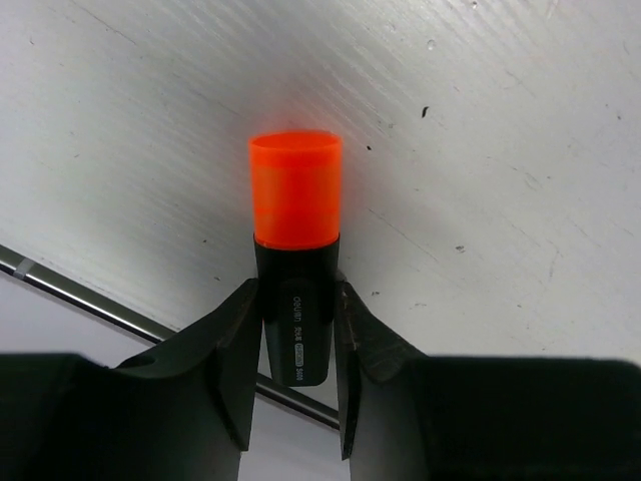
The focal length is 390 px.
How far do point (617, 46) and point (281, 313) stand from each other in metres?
0.121

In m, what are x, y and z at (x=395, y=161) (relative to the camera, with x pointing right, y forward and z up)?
(0.025, 0.120, 0.025)

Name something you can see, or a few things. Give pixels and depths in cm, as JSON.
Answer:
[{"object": "orange-capped highlighter", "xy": [295, 190], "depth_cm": 11.0}]

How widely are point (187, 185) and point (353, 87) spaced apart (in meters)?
0.060

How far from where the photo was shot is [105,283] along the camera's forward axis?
0.151 m

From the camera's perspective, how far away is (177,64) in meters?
0.107

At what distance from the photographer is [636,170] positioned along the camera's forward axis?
0.392 feet

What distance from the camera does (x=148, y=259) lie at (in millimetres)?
144

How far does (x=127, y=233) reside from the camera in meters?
0.138

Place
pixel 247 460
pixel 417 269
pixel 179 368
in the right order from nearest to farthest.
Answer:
1. pixel 179 368
2. pixel 247 460
3. pixel 417 269

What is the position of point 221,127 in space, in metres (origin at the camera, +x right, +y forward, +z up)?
(-0.027, 0.116, 0.035)

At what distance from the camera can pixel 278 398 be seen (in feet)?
0.607

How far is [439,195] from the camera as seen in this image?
0.126 m

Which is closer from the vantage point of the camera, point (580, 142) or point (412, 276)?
point (580, 142)

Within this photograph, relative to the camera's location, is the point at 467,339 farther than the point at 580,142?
Yes

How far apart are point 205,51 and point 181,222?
5.6 cm

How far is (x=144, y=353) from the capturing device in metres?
0.079

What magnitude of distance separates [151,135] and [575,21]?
0.119m
